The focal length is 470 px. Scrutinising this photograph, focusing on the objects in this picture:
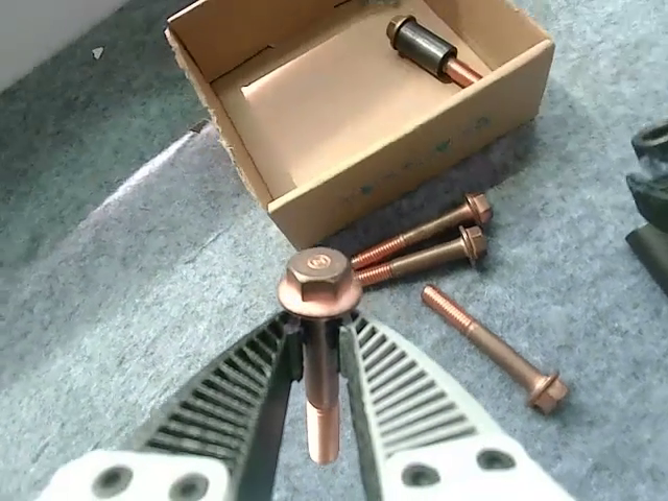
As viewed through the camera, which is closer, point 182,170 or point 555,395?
point 555,395

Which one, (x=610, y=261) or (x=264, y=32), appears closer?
(x=610, y=261)

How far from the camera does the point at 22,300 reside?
29.2cm

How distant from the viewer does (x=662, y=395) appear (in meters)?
0.197

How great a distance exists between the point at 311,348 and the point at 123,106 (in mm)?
286

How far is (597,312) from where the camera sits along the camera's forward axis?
215mm

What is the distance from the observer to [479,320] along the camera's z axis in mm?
225

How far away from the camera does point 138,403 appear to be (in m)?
0.248

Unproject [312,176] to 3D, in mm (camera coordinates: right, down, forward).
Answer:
(-13, -43, 276)

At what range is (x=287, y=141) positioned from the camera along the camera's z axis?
29.0 centimetres

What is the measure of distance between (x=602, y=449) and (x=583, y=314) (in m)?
0.057

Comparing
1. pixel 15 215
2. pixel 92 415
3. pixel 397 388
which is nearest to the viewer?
pixel 397 388

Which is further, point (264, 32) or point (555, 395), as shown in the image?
point (264, 32)

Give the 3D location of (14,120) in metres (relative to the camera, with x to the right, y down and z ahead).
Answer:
(-0.245, -0.100, 0.360)

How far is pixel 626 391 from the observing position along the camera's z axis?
20.1 cm

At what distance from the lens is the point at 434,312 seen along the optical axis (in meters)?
0.231

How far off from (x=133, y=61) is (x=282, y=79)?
128 mm

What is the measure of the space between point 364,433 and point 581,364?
0.517 feet

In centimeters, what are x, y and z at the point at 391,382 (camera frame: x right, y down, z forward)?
(1.2, 2.8, 9.9)

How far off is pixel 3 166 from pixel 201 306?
208 millimetres

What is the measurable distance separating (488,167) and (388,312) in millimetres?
96

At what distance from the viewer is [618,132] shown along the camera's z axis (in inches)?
9.63

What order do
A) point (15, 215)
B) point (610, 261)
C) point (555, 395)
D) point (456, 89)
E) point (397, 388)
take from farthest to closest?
1. point (15, 215)
2. point (456, 89)
3. point (610, 261)
4. point (555, 395)
5. point (397, 388)
